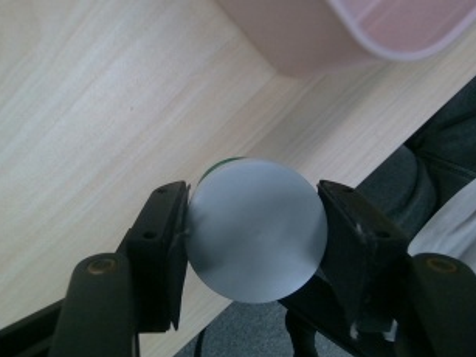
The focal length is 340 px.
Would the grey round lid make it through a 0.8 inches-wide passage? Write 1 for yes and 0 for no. 0
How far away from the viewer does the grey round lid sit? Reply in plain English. 3.6 inches, roughly.
